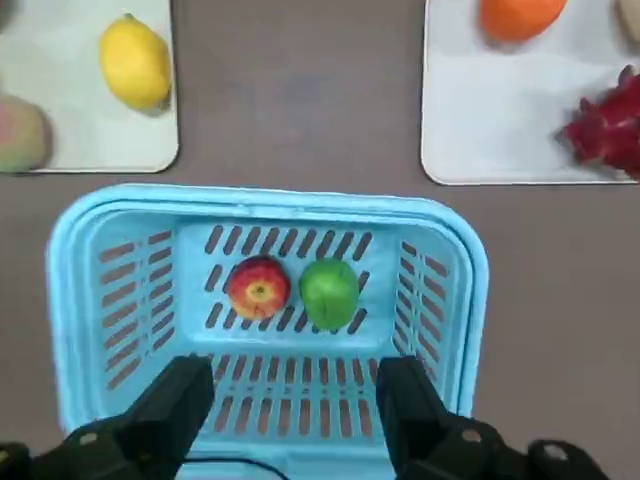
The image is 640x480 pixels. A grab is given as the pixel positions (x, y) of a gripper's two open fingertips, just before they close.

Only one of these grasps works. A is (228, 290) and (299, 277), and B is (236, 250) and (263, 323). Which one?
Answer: B

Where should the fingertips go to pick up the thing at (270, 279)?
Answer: [[238, 249], [277, 318]]

